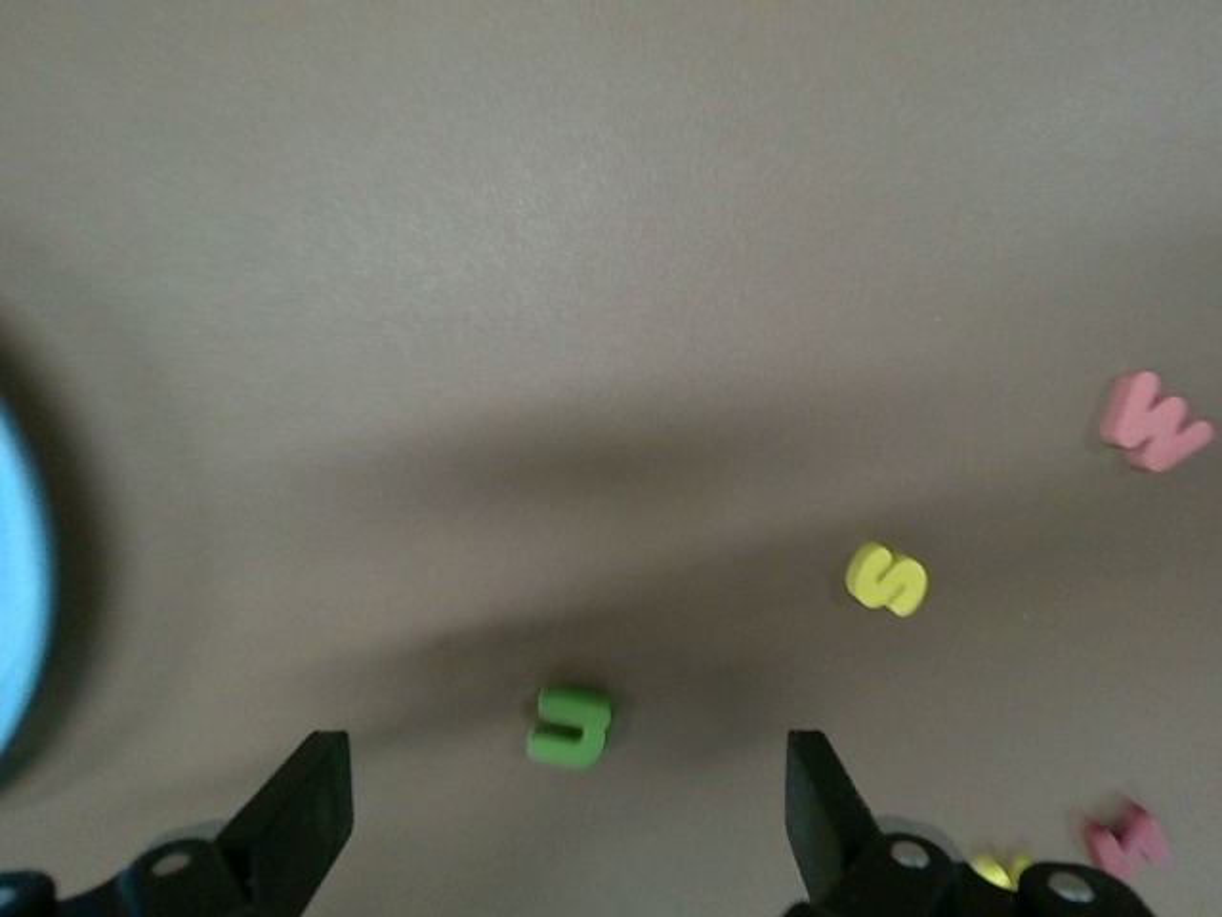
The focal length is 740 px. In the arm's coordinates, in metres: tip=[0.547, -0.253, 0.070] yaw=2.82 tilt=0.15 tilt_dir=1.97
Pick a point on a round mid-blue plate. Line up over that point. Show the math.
Round mid-blue plate: at (27, 543)
Where the gripper would land: (561, 614)
Error right in the picture ≈ -0.136 m
Error up in the picture ≈ 0.040 m
Picture right, in the arm's axes = (cos(yaw), sin(yaw)) = (cos(2.82), sin(2.82)) = (-0.949, 0.316)
Picture up, in the arm's axes = (-sin(yaw), cos(yaw)) = (-0.316, -0.949)
Move = error right × picture right + error up × picture up = -0.136 × (-0.949, 0.316) + 0.040 × (-0.316, -0.949) = (0.116, -0.081) m
New position = tip + move = (0.547, -0.253) + (0.116, -0.081) = (0.663, -0.334) m
Distance to move = √(0.116² + (-0.081)²) = 0.141 m
Lined up before moving (within 0.02 m)? 0.141 ≥ 0.02, so no
